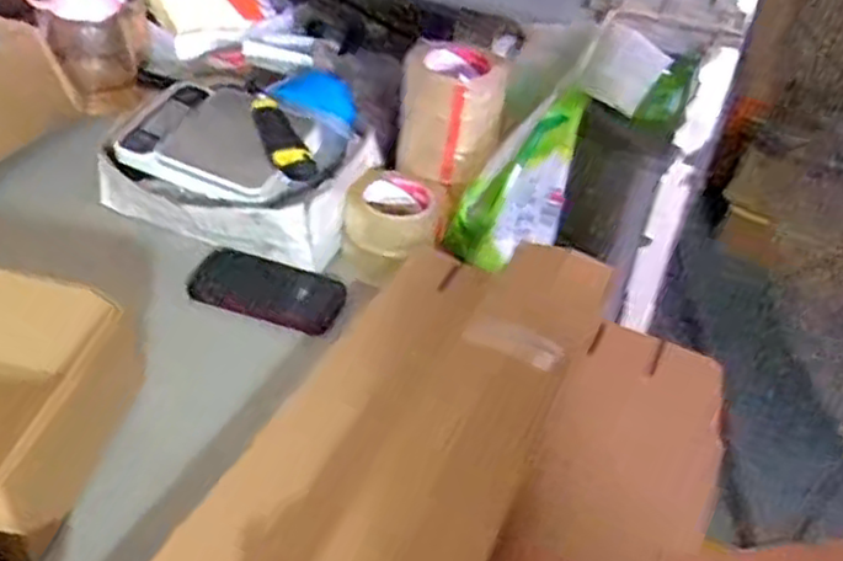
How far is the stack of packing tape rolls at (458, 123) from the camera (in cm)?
99.1
